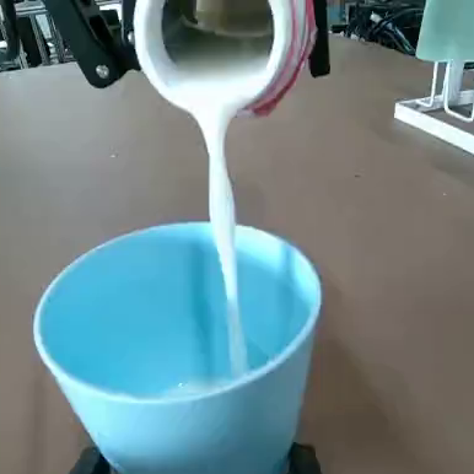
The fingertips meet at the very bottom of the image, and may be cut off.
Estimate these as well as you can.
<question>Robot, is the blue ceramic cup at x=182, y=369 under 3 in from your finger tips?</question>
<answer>yep</answer>
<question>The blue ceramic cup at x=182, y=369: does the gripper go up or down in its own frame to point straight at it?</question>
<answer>up</answer>
